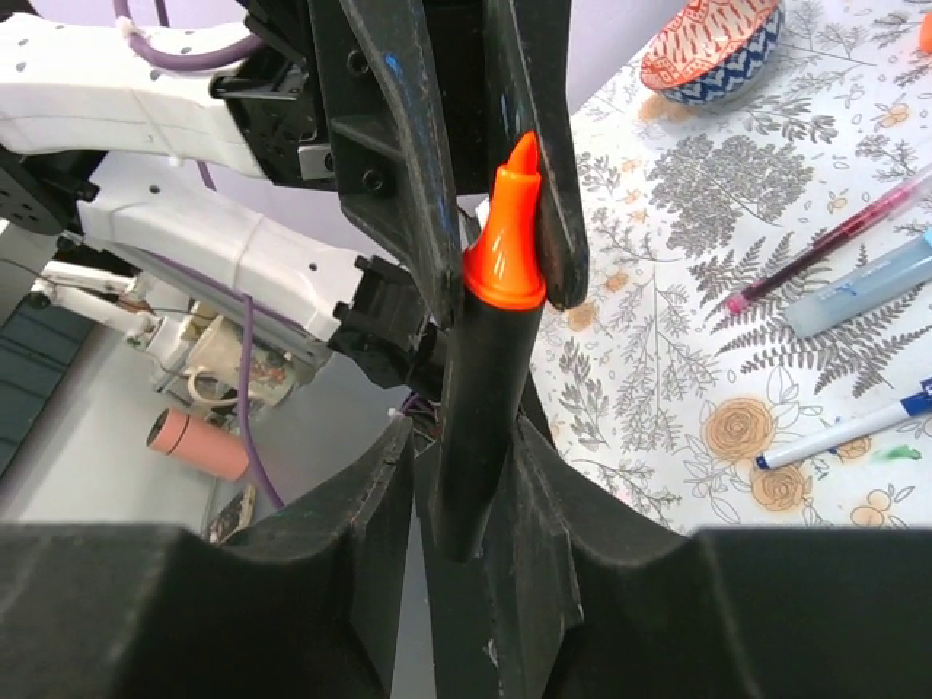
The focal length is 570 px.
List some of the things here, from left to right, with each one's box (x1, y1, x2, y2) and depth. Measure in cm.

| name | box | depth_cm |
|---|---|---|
| terracotta cup | [147, 408, 249, 481] | 80.9 |
| patterned bowl | [641, 0, 783, 105] | 49.6 |
| red transparent pen | [725, 165, 932, 315] | 31.9 |
| blue white marker | [756, 377, 932, 469] | 26.3 |
| light blue bottle | [785, 227, 932, 338] | 29.8 |

